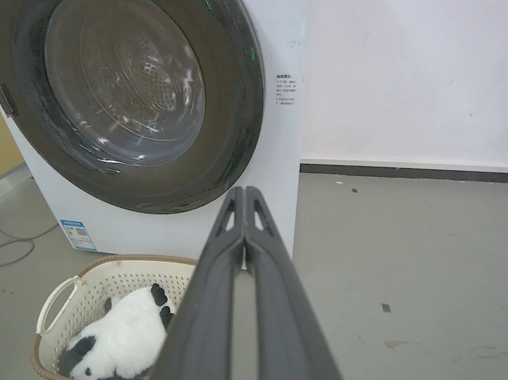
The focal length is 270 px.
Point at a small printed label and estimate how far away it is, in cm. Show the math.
Pixel: (286, 82)
Edge pixels: (286, 74), (286, 105)
Size in pixels = 105 − 74 = 31 px
Physical size ≈ 4.5 cm
Distance from the camera = focal length × physical size / size in pixels = 270 × 4.5 / 31 = 39.2 cm
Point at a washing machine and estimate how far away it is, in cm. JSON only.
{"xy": [143, 71], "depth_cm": 49.4}
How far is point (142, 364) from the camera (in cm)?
46.3
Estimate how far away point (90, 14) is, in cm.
43.4
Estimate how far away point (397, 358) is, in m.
0.524
